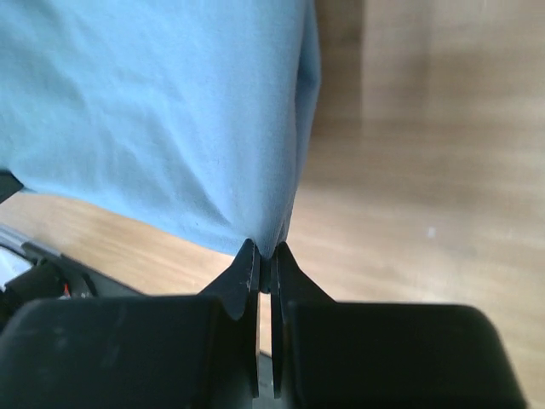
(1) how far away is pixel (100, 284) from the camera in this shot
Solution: About 45.4 cm
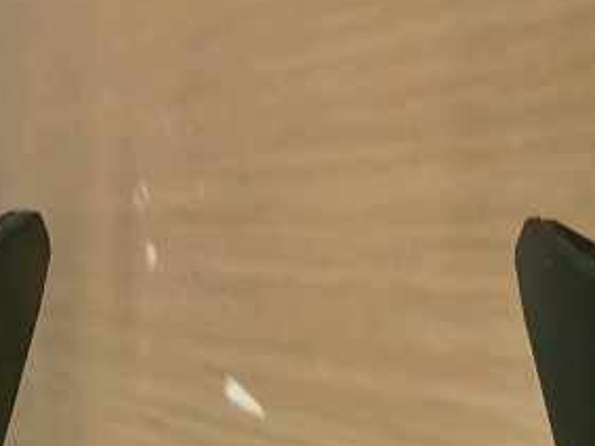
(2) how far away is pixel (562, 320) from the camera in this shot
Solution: About 12.8 cm
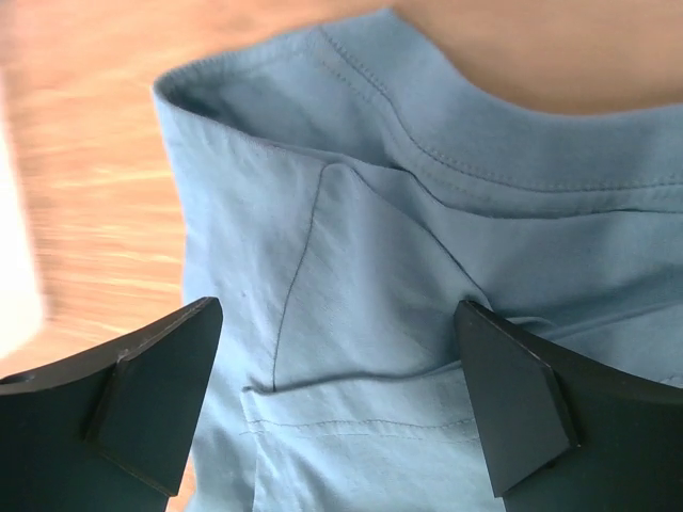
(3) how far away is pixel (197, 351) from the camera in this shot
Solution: About 12.4 cm
